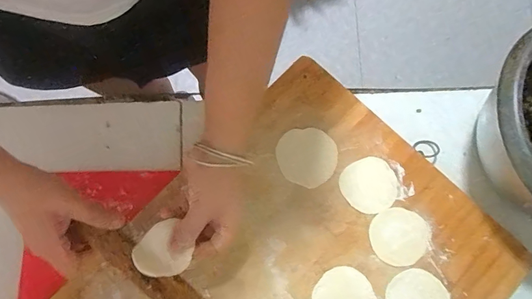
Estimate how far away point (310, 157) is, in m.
0.473
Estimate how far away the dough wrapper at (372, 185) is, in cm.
46.9
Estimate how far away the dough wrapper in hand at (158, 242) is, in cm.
37.1
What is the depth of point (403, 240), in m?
0.454
